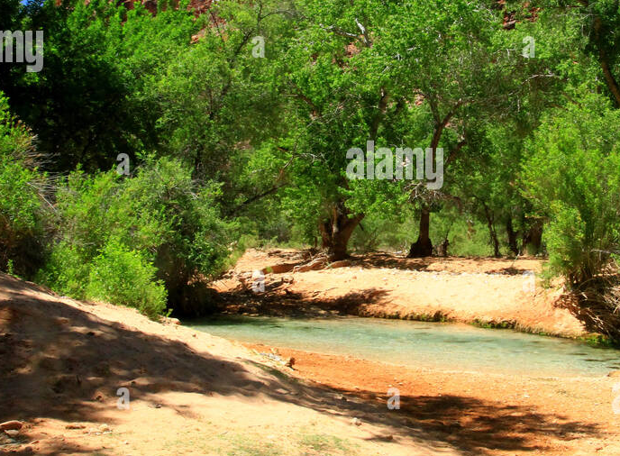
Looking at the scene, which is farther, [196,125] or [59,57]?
[196,125]

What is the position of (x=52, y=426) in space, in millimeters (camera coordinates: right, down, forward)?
(-2012, 1570, 5876)

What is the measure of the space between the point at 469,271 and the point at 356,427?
60.8ft

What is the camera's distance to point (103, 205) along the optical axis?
16.8 m

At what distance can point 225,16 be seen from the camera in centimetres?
3060

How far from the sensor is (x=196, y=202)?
2225 centimetres

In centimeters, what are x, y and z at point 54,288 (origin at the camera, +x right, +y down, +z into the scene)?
(-416, 99, 1214)

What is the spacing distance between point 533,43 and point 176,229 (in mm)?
14724

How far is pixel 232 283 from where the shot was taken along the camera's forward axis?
31.0 meters

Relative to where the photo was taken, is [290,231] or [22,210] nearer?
[22,210]

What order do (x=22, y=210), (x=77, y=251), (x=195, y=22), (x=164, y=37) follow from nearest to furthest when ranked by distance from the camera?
(x=22, y=210), (x=77, y=251), (x=164, y=37), (x=195, y=22)

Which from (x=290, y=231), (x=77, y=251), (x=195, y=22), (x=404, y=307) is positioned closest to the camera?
(x=77, y=251)

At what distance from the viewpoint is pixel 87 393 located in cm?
682

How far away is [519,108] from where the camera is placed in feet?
86.5

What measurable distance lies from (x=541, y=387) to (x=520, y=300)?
31.8 feet

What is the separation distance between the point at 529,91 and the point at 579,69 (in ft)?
7.38

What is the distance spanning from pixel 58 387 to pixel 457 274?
1890 centimetres

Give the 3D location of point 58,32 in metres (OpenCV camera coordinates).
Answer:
(-7.30, -5.74, 21.35)

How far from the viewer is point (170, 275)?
863 inches

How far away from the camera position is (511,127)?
88.2ft

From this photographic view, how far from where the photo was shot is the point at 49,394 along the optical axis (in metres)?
6.54

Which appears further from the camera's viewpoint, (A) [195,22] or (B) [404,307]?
(A) [195,22]

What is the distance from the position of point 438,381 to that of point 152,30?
2900 cm
